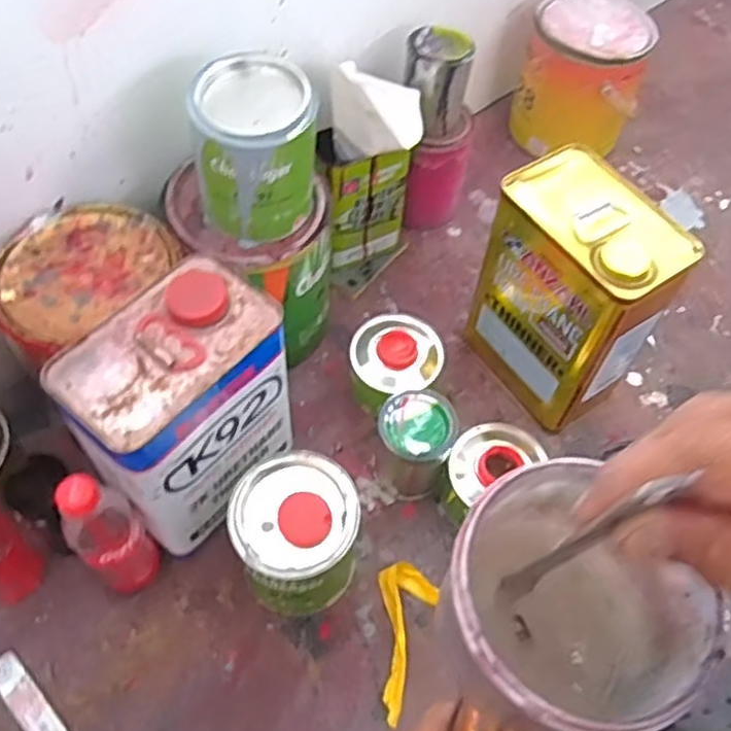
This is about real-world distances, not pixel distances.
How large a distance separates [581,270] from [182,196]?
0.397 m

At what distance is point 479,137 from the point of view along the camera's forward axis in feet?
3.507

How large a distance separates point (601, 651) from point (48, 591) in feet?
1.794

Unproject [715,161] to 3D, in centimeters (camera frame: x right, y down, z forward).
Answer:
(51.9, -30.4, 108.7)

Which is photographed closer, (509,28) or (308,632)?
(308,632)

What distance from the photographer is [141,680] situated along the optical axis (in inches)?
26.53

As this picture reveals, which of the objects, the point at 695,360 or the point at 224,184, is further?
the point at 695,360

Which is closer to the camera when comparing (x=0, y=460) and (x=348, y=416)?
(x=0, y=460)

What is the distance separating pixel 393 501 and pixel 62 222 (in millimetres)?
427

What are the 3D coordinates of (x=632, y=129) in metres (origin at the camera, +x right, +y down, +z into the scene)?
(0.402, -0.356, 1.101)

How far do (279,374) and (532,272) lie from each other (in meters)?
0.259

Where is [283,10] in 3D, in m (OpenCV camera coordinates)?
(-0.083, -0.359, 0.741)

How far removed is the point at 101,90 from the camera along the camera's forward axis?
655mm

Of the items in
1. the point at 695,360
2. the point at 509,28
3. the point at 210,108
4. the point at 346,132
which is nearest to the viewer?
the point at 210,108

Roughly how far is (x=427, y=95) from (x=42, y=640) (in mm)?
694

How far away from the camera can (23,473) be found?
65.6cm

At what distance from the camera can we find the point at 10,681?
0.665 m

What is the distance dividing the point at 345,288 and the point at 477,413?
0.766ft

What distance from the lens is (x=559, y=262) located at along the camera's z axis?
2.162 feet

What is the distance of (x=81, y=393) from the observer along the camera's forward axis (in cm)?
54.6

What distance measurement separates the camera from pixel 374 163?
81.1 centimetres

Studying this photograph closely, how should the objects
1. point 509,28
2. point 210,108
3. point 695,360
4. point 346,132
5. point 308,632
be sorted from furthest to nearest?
point 509,28
point 695,360
point 346,132
point 308,632
point 210,108

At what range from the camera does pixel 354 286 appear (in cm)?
93.2
